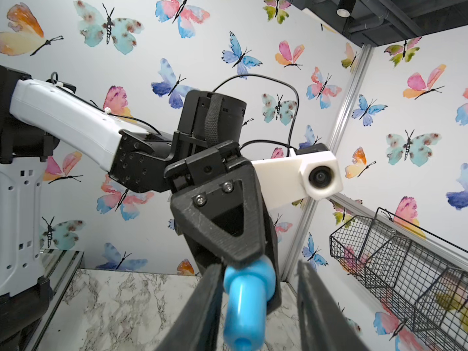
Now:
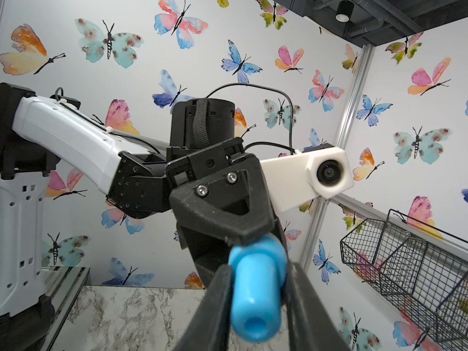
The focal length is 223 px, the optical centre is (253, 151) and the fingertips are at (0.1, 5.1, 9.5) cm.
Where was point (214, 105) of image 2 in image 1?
[228, 103]
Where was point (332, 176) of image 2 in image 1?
[323, 180]
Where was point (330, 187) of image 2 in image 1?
[321, 190]
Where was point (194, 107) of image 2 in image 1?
[208, 101]
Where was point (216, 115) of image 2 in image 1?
[227, 113]
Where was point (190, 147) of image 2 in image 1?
[197, 137]
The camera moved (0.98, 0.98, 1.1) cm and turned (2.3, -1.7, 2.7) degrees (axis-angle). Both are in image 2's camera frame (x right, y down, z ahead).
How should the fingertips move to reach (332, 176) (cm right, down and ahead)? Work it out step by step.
Match in image 1: (323, 180)
Lens distortion: small, but non-square pixels can throw off triangulation
Estimated depth ~ 16.8 cm
Right of the camera = (x - centre x) * depth / focal length = (332 - 253) * 16.8 / 223 = 6.0 cm
Down from the camera = (y - centre y) * depth / focal length = (176 - 151) * 16.8 / 223 = 1.9 cm
From the fingertips = (right, down, depth) - fingertips = (6.0, 1.9, 16.8) - (0.1, 5.1, 9.5) = (5.9, -3.2, 7.3) cm
Between the fingers? no
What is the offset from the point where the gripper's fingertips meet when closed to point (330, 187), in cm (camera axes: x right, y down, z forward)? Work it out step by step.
Match in image 1: (321, 190)
Lens distortion: small, but non-square pixels can throw off triangulation
Estimated depth ~ 16.8 cm
Right of the camera = (x - centre x) * depth / focal length = (330 - 253) * 16.8 / 223 = 5.8 cm
Down from the camera = (y - centre y) * depth / focal length = (187 - 151) * 16.8 / 223 = 2.7 cm
From the fingertips = (right, down, depth) - fingertips = (5.8, 2.7, 16.8) - (0.1, 5.1, 9.5) = (5.7, -2.4, 7.3) cm
Between the fingers? no
